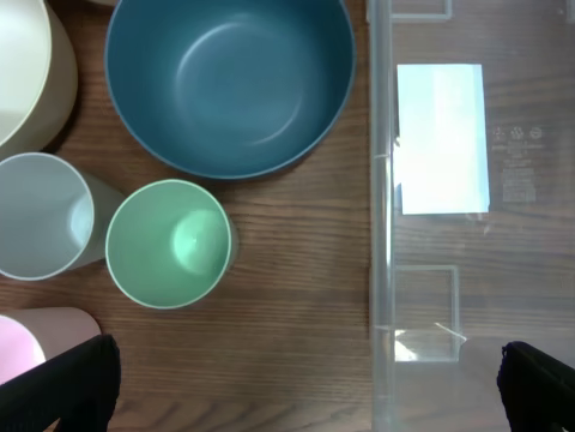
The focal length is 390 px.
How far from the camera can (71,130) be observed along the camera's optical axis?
0.34m

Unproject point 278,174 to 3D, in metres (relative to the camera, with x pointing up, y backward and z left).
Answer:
(0.034, -0.321, 0.007)

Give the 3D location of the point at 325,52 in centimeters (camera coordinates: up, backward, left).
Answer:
(12.5, -29.6, -2.9)

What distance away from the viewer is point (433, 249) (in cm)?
30.6

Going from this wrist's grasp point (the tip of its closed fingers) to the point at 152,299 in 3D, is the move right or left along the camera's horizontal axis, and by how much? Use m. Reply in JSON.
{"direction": "left", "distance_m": 0.089}

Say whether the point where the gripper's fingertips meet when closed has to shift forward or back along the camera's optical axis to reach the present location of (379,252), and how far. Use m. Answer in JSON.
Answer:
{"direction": "forward", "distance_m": 0.089}

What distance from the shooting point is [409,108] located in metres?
0.31

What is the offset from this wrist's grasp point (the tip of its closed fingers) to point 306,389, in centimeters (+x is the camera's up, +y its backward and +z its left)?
(-10.5, -21.6, -1.0)

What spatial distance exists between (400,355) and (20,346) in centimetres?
29.1

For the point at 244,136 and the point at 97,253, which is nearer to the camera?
the point at 97,253

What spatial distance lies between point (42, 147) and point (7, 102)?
6.8cm

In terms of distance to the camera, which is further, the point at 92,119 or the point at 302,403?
the point at 92,119

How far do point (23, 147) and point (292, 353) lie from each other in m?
0.25

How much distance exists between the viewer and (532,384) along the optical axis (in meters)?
0.08

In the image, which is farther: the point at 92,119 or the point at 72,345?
the point at 92,119

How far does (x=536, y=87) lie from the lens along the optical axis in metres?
0.31

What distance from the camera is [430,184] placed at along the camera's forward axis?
0.31 m

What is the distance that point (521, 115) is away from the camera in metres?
0.31

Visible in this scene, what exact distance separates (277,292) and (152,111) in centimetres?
16.9

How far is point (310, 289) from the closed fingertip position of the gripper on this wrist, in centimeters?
22.1

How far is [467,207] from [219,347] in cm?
23.0

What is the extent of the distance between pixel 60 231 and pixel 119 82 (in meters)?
0.13

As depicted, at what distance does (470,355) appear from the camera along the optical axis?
0.30 m

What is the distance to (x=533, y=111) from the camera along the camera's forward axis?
30.7 cm

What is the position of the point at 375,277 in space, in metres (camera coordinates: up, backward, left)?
(-0.030, -0.187, -0.043)
